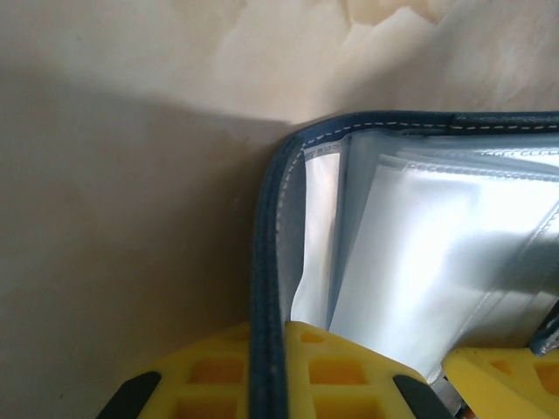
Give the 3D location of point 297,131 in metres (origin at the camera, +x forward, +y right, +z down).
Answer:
(0.075, 0.005, -0.018)

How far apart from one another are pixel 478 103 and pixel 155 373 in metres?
0.14

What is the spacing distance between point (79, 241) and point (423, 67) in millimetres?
95

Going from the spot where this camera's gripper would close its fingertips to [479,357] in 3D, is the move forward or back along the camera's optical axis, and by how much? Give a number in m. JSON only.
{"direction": "forward", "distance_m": 0.028}

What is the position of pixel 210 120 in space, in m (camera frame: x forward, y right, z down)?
(0.061, -0.011, -0.016)

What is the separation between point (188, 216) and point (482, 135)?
0.267ft

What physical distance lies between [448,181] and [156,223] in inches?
2.74

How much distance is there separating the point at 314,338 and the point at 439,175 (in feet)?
0.16

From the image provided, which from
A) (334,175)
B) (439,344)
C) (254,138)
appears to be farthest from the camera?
(439,344)

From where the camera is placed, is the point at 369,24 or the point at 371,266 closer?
the point at 369,24

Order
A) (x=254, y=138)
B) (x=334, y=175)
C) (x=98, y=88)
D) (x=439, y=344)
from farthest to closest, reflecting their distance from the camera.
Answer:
(x=439, y=344)
(x=334, y=175)
(x=254, y=138)
(x=98, y=88)

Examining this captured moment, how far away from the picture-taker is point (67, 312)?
0.197ft

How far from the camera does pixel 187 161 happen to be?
62mm

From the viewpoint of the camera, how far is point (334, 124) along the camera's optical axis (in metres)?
0.08

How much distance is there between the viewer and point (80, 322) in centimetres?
6.3

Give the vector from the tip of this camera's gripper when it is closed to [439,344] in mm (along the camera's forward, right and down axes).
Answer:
(30, 59, 14)

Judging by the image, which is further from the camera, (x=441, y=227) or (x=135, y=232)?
(x=441, y=227)

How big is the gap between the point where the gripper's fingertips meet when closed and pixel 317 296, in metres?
0.02

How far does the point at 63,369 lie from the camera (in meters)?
0.07

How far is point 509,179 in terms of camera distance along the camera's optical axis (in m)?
0.09

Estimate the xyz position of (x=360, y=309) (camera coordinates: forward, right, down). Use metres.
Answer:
(0.107, 0.027, 0.030)

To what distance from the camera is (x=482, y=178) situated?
0.282ft

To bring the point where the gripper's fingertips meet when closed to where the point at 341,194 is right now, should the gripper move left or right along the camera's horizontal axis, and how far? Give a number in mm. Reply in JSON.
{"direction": "right", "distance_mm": 18}

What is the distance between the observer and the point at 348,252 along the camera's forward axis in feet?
0.32

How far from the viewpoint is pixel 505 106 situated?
0.482 ft

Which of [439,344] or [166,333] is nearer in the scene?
[166,333]
